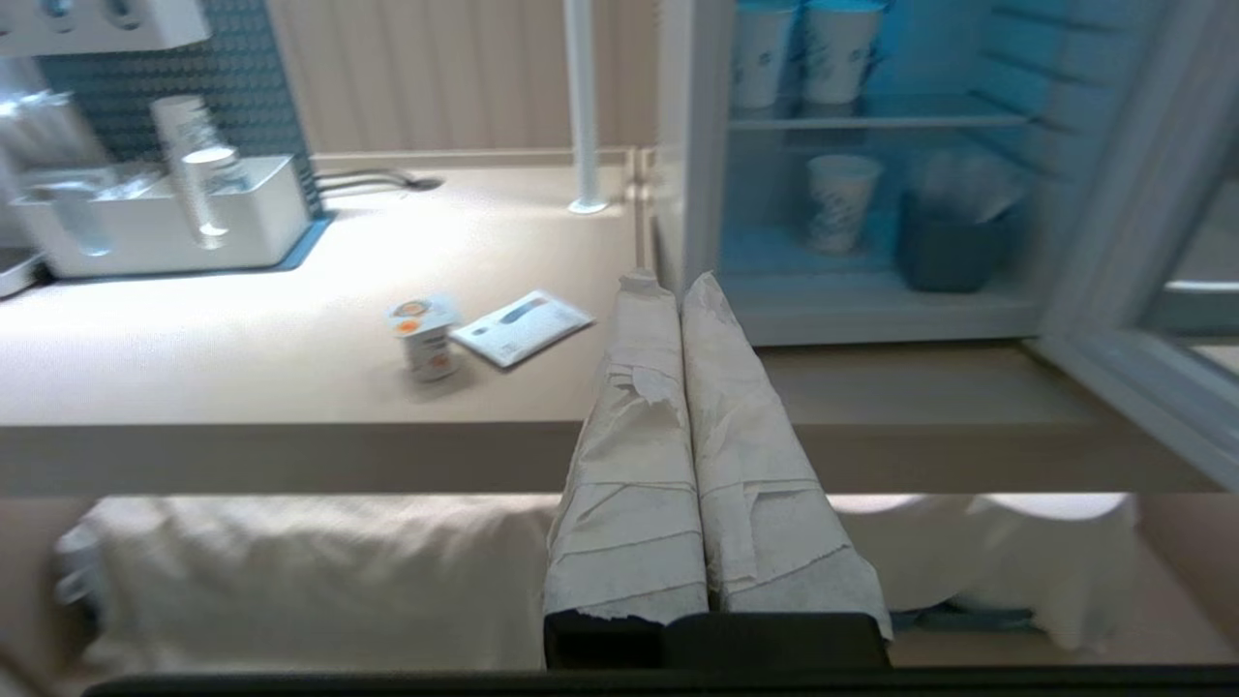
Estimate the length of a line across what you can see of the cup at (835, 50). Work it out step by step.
Physical span ≈ 6.2 cm
Edge pixels: (805, 50), (870, 52)
Span in the image = √((870 − 805)² + (52 − 50)²) = 65 px
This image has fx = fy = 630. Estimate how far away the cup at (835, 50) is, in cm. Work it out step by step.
Depth = focal length × physical span / span in the image = 630 × 6.2 / 65 = 60.1 cm
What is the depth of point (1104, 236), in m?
0.513
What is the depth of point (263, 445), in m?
0.578
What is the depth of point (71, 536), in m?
0.869
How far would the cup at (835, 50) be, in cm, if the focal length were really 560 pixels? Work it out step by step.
Depth = focal length × physical span / span in the image = 560 × 6.2 / 65 = 53.4 cm
